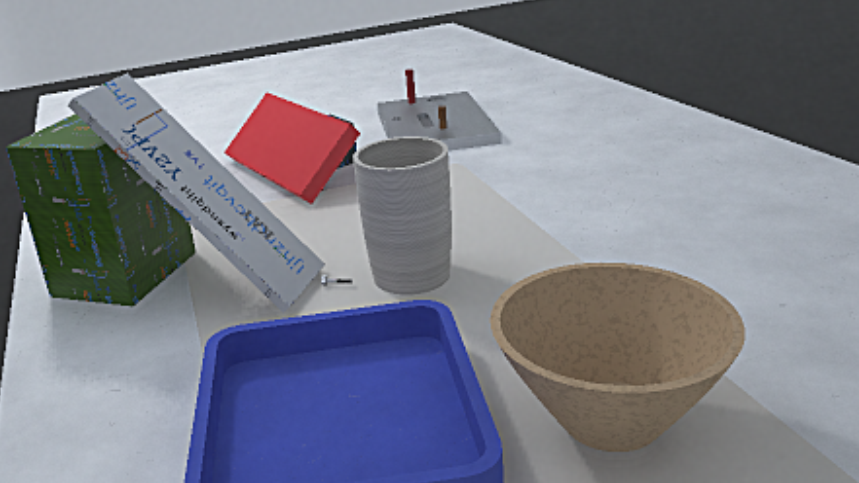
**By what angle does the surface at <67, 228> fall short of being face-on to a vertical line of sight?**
90 degrees

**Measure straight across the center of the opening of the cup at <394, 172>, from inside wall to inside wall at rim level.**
55 millimeters

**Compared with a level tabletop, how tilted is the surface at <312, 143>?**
41 degrees

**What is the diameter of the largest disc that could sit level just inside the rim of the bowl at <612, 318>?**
104 millimeters

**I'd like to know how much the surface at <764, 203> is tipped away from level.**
0 degrees

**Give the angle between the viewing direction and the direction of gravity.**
64 degrees

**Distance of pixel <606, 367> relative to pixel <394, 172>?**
168 millimeters

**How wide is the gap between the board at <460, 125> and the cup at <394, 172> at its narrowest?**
212 millimeters

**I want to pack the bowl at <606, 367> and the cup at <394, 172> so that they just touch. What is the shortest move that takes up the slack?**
104 millimeters

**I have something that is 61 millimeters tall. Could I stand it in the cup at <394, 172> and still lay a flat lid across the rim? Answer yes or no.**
yes

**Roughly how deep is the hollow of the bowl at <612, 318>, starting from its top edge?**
51 millimeters

